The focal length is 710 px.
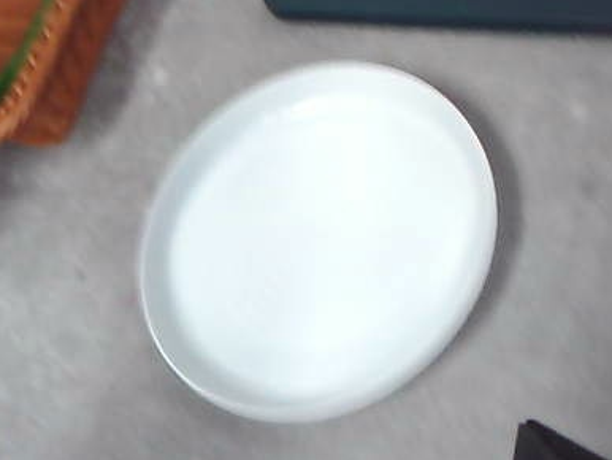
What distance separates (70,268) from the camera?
0.426 metres

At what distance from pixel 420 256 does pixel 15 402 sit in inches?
9.81

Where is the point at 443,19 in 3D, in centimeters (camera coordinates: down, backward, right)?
(-10.6, -37.8, 6.9)

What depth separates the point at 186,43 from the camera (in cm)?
45.8

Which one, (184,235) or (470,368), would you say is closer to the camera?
(470,368)

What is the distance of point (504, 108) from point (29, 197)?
301mm

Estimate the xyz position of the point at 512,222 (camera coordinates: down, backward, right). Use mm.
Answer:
(-3, -329, 92)

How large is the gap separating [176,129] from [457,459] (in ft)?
0.823

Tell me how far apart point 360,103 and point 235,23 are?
0.383 feet

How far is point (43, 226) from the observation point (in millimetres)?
449

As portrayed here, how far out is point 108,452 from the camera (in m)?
0.366

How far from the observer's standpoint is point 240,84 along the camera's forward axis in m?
0.427

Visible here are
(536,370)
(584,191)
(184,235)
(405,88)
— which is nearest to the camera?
(536,370)

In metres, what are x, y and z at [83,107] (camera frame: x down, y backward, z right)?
(-0.083, -0.476, -0.149)

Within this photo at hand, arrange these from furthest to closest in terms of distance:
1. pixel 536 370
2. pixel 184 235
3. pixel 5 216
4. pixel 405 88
pixel 5 216
pixel 184 235
pixel 405 88
pixel 536 370

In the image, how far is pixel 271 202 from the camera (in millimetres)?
381

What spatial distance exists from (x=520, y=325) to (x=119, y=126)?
0.909 ft

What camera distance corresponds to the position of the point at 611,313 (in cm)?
29.8

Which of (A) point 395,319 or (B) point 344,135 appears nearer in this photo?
(A) point 395,319

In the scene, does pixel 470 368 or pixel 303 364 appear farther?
pixel 303 364

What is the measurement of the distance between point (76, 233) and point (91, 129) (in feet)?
0.245

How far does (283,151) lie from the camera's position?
0.390m

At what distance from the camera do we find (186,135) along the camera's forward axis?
429 mm
